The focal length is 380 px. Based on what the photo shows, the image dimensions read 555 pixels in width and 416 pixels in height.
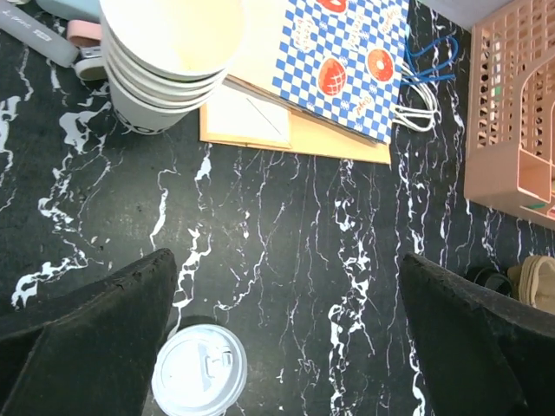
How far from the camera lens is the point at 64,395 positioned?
0.254ft

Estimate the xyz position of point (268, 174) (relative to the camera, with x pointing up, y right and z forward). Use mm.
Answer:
(39, -10, 440)

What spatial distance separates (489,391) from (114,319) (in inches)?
3.61

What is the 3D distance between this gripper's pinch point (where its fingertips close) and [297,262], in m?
0.299

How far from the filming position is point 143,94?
26.1 cm

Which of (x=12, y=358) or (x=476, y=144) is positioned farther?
(x=476, y=144)

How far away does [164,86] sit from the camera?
0.245 meters

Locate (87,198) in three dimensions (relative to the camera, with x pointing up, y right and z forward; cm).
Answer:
(0.9, -17.7, 35.4)

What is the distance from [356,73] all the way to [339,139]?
0.285 ft

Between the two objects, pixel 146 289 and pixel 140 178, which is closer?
pixel 146 289

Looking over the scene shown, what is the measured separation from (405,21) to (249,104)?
27.2 cm

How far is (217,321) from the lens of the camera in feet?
1.296

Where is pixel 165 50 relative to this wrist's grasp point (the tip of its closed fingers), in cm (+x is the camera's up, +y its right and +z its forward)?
(11.1, -6.9, 7.3)

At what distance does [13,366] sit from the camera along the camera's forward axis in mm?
64

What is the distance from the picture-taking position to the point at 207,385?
0.378m

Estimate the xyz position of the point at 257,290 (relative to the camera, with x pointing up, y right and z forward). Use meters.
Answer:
(-0.092, -0.022, 0.418)

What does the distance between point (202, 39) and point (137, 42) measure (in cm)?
3.9

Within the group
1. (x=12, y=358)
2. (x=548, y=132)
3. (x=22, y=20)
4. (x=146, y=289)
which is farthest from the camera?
(x=548, y=132)

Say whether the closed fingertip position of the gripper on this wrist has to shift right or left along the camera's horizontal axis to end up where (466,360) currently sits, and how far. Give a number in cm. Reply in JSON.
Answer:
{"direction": "right", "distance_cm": 4.3}

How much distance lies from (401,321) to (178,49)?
1.438 feet

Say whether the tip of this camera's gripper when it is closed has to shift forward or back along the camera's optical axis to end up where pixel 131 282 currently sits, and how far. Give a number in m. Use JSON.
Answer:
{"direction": "back", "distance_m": 0.040}

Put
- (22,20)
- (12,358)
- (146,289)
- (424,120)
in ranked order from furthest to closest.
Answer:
1. (424,120)
2. (22,20)
3. (146,289)
4. (12,358)

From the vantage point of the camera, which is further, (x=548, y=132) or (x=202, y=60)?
(x=548, y=132)

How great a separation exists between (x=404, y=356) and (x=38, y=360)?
0.513 meters

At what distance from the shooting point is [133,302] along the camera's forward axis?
110 millimetres

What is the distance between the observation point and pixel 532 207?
586mm

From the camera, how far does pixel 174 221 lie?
0.387 meters
